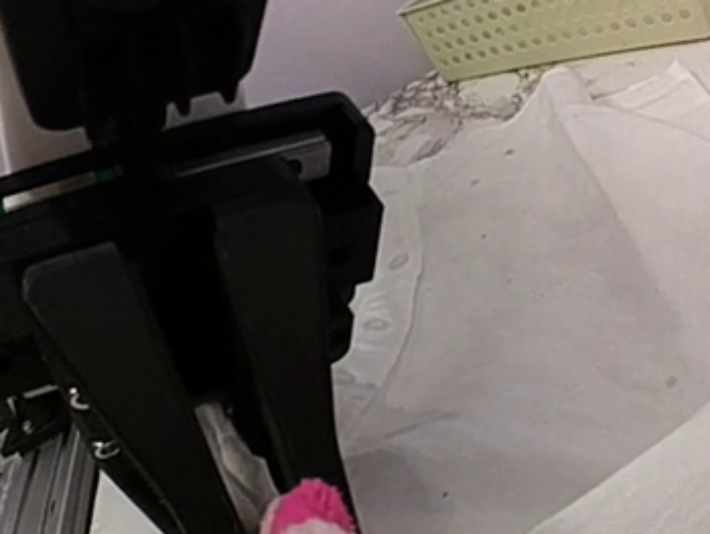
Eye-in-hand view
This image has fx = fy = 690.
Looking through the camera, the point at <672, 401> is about 20.6 centimetres away.
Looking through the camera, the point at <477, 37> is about 58.0 centimetres away.
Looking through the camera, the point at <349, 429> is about 28.0 centimetres away.
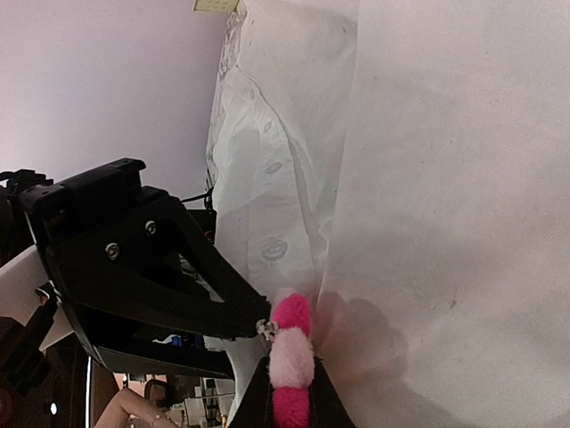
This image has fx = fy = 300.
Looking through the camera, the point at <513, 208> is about 6.2 centimetres away.
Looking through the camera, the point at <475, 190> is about 7.3 centimetres away.
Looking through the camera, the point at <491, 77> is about 7.1 centimetres away.
